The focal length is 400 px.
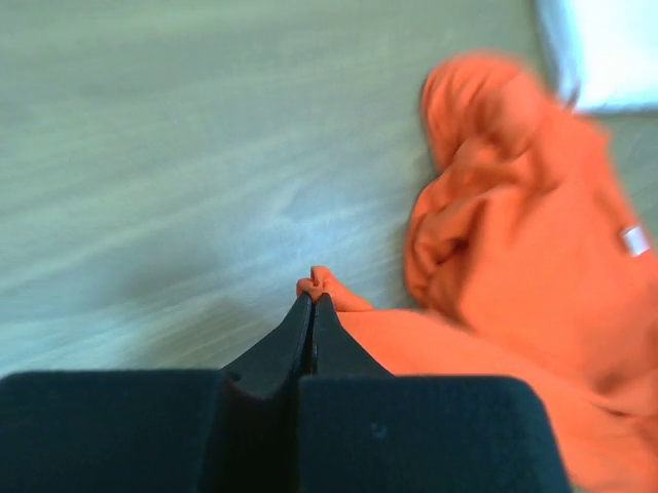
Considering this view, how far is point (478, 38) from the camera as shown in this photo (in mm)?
345

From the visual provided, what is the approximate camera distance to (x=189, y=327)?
8.87 inches

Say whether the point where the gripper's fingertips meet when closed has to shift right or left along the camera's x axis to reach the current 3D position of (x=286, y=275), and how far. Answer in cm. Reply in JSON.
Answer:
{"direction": "left", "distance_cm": 2.2}

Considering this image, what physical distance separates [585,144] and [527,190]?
10.6 centimetres

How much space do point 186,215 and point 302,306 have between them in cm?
13.3

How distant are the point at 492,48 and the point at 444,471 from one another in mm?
399

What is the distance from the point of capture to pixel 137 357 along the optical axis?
0.213 meters

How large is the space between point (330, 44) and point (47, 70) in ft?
0.575

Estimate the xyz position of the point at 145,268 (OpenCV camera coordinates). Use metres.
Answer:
(-0.102, 0.009, 0.220)

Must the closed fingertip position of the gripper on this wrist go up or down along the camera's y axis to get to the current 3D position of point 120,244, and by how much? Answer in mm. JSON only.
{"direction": "up", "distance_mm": 22}

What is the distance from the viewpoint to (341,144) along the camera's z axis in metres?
0.279

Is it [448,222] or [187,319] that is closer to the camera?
[187,319]

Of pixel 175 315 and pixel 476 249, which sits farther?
pixel 476 249

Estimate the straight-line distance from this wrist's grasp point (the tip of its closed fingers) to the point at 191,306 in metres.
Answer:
0.107

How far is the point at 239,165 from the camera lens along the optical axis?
0.248 meters

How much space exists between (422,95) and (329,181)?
0.111 m

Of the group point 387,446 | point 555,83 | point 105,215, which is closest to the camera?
point 387,446

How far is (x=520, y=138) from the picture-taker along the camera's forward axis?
0.877 ft

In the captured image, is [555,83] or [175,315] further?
[555,83]

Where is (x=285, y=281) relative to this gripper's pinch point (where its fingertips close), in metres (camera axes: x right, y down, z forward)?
(-0.022, 0.000, 0.101)

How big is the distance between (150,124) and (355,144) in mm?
132

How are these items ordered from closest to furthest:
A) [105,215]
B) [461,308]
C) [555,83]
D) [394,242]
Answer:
[105,215] < [461,308] < [394,242] < [555,83]

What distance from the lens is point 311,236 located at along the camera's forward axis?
261 mm

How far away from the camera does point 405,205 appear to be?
0.293 meters

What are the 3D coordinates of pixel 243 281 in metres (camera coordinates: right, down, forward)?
(-0.053, 0.018, 0.240)

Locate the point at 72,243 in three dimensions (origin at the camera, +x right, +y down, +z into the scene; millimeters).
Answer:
(-135, -4, 208)

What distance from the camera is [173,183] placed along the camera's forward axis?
0.761 ft
